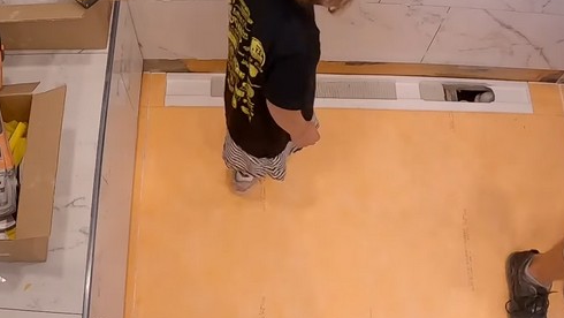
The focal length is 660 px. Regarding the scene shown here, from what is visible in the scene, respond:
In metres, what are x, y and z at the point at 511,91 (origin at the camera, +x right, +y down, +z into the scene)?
(0.71, -0.21, 2.16)

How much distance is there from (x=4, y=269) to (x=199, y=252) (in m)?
0.60

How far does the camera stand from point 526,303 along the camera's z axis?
1.89m

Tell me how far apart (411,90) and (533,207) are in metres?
0.49

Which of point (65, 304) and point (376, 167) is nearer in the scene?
point (65, 304)

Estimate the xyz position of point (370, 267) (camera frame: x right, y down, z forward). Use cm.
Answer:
(24, 31, 192)

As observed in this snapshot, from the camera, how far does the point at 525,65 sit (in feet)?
6.97

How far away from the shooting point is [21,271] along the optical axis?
1.41 meters

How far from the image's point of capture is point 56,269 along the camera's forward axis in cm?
141

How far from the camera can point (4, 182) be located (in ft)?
4.22

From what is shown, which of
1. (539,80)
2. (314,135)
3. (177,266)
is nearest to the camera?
(314,135)

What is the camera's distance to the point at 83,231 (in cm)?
143

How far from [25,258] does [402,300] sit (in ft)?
3.44

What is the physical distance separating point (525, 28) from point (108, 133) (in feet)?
3.94

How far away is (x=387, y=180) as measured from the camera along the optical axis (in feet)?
6.60

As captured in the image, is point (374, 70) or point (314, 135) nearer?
point (314, 135)

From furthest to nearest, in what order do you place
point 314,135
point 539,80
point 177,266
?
point 539,80
point 177,266
point 314,135

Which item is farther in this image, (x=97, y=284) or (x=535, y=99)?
(x=535, y=99)

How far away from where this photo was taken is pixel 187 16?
1831mm

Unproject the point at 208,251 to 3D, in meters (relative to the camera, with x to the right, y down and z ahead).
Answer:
(-0.21, 0.26, 1.88)

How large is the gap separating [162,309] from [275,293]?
316 millimetres

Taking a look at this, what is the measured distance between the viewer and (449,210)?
6.58 feet

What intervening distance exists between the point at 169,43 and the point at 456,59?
2.85 ft
